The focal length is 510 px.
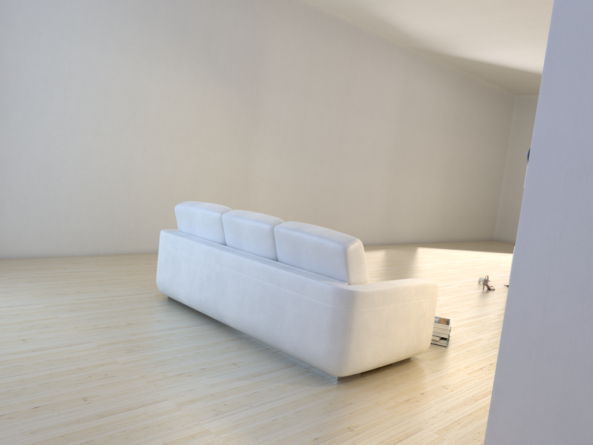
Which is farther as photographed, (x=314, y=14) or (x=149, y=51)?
(x=314, y=14)

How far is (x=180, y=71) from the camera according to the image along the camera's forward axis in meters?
6.11

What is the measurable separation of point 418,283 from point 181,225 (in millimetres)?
1999

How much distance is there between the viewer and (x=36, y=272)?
4.69 m

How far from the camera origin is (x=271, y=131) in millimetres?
7239

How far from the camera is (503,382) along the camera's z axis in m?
2.21

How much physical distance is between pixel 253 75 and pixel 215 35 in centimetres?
76

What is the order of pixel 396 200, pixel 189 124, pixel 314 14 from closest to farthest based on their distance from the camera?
pixel 189 124 < pixel 314 14 < pixel 396 200

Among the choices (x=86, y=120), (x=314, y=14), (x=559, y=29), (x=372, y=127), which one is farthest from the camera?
(x=372, y=127)

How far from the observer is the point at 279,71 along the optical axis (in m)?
7.18

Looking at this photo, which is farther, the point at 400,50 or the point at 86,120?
the point at 400,50

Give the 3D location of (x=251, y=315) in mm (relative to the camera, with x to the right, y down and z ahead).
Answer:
(-297, 615, 3397)

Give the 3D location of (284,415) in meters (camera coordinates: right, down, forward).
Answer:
(-0.06, 0.94, 2.51)

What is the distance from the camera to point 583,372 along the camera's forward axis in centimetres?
199

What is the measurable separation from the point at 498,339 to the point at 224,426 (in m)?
2.74

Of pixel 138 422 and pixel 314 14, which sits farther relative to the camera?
pixel 314 14

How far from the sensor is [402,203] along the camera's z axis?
9788mm

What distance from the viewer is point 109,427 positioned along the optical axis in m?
2.22

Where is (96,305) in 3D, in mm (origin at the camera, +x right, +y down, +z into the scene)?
(-1530, 631, 3927)

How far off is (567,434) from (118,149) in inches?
200

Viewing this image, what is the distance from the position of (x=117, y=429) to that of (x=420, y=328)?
195cm

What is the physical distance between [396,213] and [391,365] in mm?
6593

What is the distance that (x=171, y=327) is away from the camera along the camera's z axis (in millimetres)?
3618
